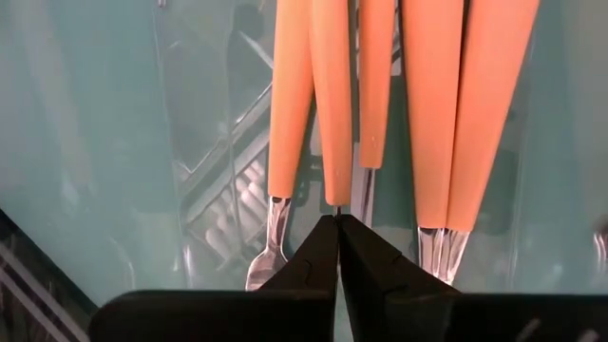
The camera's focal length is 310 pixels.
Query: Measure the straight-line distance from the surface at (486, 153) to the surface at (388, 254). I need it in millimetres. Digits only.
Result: 59
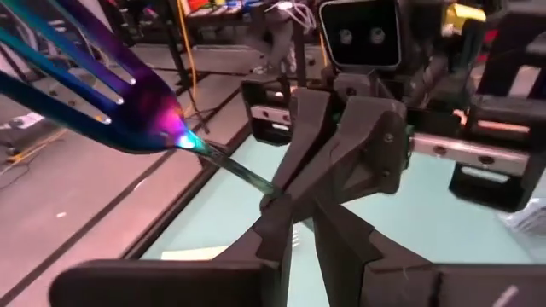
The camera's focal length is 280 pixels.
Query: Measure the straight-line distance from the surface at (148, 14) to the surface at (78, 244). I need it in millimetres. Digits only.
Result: 1646
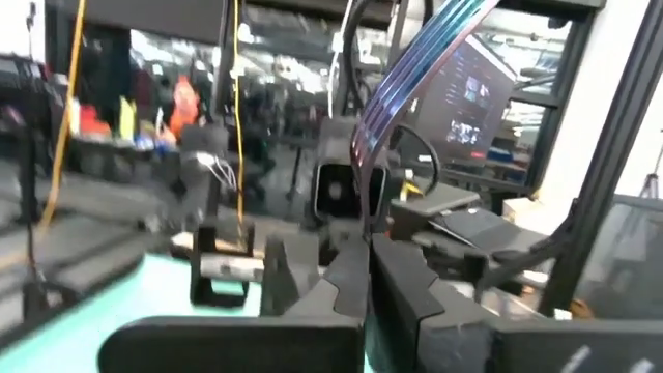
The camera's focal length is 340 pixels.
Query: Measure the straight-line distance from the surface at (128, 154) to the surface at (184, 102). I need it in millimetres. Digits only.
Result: 650
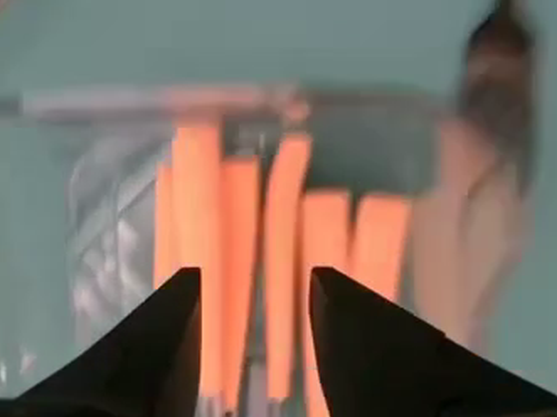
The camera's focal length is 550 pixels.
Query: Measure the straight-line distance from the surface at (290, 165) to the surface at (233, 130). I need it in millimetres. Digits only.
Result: 34
